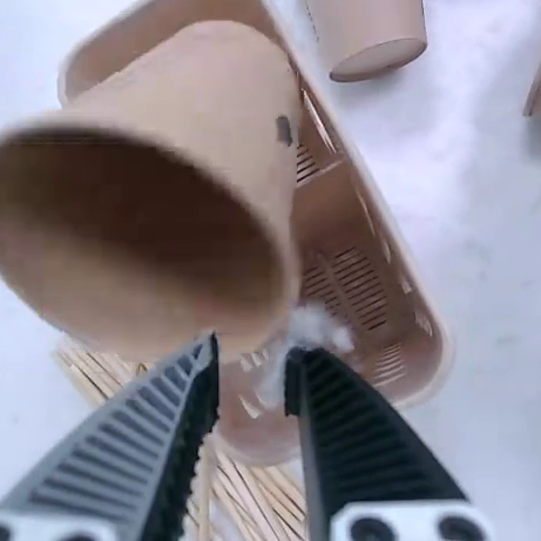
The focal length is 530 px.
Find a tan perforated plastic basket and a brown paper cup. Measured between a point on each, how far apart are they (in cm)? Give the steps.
Tan perforated plastic basket: at (360, 271), depth ≈ 29.8 cm
Brown paper cup: at (369, 19), depth ≈ 25.5 cm
Gap in the image plane ≈ 12.2 cm
Depth gap = 29.8 - 25.5 = 4.3 cm
Straight-line distance = sqrt(gap in the image plane^2 + depth gap^2) = sqrt(12.2^2 + 4.3^2) = 12.9 cm
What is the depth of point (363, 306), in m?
0.297
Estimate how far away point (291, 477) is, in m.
0.300
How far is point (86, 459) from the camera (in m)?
0.090
